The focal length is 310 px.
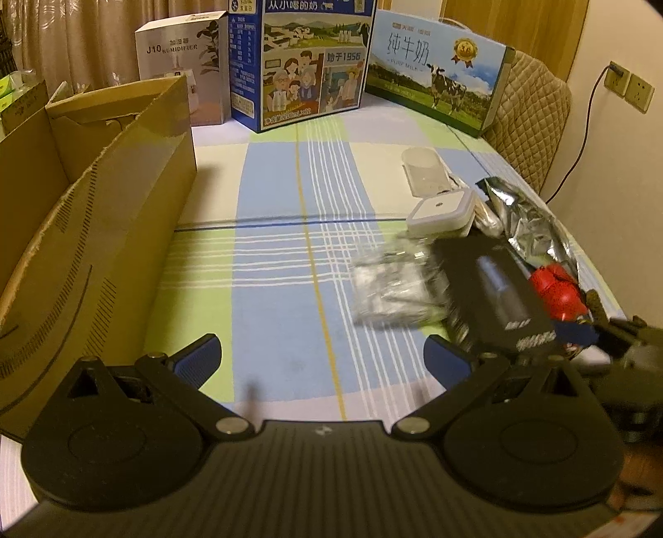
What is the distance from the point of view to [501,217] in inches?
12.29

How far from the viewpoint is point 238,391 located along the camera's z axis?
19.1 centimetres

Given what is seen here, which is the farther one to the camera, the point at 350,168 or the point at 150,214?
the point at 350,168

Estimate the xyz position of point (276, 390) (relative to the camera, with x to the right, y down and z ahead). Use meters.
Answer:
(-0.032, 0.087, 0.195)

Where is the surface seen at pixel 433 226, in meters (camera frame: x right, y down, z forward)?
(0.103, -0.033, 0.276)

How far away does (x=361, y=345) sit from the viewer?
0.735ft

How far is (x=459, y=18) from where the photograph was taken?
0.501 m

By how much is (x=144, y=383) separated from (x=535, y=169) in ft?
3.457

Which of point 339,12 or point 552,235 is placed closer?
point 552,235

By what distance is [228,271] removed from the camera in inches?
10.23

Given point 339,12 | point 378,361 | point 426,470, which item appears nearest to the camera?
point 426,470

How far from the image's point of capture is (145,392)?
76 mm

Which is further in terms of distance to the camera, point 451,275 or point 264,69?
point 264,69

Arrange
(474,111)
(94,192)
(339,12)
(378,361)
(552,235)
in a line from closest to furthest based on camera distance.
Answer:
(94,192) < (378,361) < (552,235) < (339,12) < (474,111)

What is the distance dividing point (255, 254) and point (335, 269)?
0.073 meters

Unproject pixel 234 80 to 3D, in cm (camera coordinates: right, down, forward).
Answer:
(-13.8, -28.0, 40.5)

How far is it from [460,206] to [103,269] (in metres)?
0.289

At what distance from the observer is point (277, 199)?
33.0cm

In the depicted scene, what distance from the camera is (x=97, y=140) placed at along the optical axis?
0.932ft

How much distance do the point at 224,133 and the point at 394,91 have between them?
0.369 metres

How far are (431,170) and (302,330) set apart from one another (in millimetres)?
299

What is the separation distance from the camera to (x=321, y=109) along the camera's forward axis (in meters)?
0.479

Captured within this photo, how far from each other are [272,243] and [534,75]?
831mm
